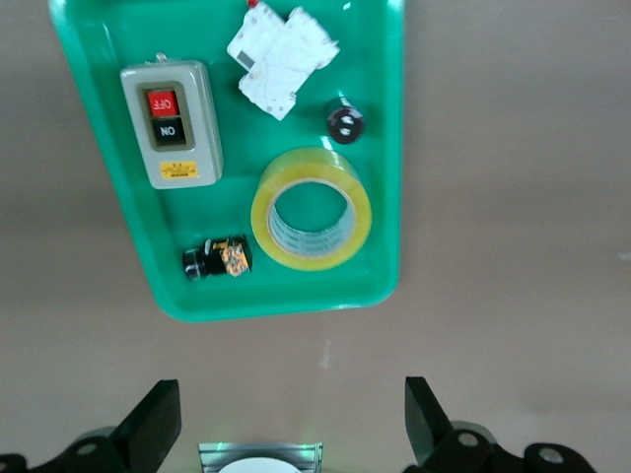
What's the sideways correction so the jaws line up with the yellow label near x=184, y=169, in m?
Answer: left 0.103
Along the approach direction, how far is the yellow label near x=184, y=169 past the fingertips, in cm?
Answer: 16.7
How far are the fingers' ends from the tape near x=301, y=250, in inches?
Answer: 8.8
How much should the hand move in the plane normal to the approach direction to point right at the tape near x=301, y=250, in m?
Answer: left 0.007; up 0.033
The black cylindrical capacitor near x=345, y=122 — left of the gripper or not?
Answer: No
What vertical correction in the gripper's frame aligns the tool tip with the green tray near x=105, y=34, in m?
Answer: up 0.217
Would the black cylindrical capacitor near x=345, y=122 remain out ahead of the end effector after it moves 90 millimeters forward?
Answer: Yes
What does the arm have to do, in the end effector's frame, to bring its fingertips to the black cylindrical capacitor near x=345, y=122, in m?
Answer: right 0.032; up 0.144; forward 0.158
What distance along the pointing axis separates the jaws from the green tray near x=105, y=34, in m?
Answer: 0.164
